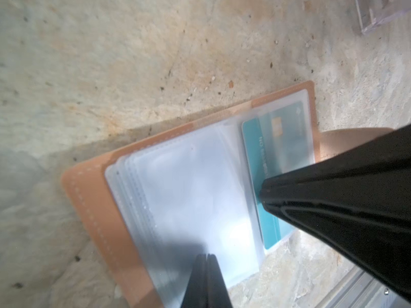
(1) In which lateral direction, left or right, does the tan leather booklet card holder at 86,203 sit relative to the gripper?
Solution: Left
